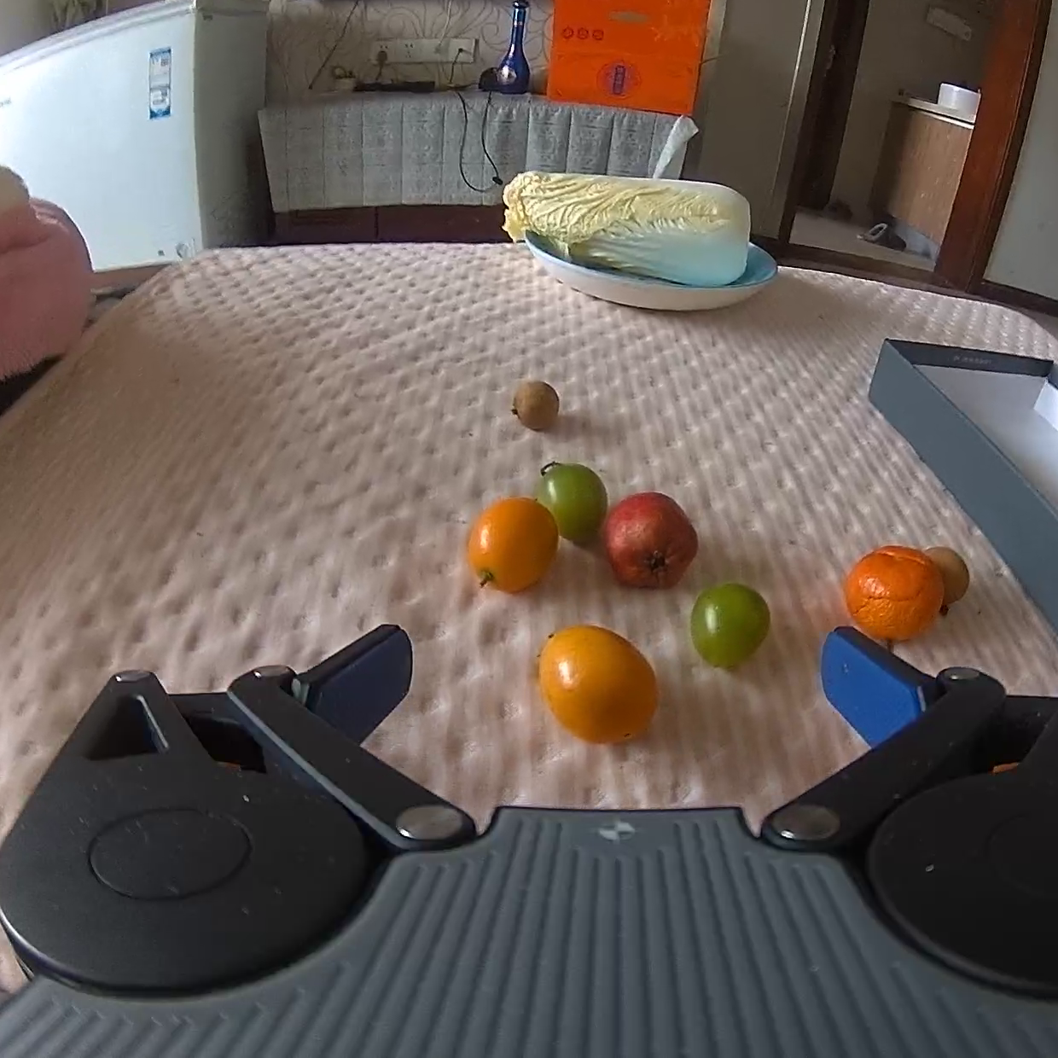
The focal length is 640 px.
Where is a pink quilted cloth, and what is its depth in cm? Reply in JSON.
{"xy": [238, 427], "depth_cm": 28.1}
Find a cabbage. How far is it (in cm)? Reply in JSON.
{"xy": [630, 223], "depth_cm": 44.7}
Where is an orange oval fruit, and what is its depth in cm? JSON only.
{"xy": [596, 683], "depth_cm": 17.1}
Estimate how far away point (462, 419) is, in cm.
31.2
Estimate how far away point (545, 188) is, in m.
0.454
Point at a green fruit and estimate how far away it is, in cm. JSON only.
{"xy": [729, 625], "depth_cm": 20.2}
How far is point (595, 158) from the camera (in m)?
1.584
